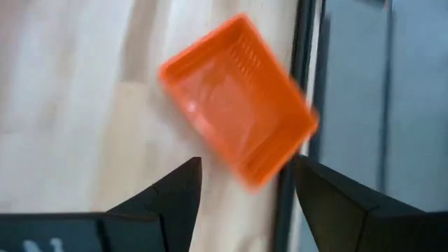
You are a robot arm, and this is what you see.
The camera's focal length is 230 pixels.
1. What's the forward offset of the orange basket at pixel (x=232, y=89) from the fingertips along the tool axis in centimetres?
Approximately 21.8 cm.
